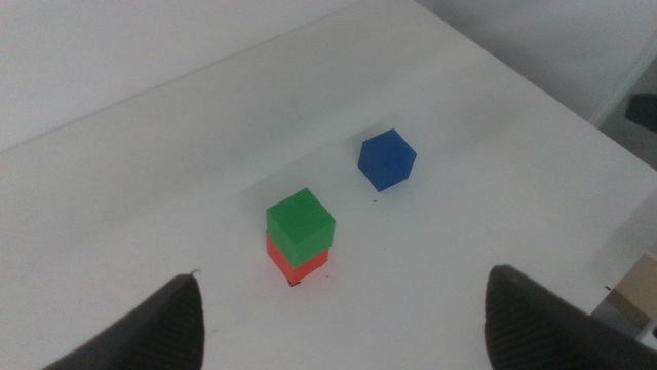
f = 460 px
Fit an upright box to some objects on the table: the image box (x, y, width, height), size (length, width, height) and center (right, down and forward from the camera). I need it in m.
blue cube: [358, 130, 59, 62]; [0.058, 0.054, 0.049]; [0.073, -0.025, 0.590] m

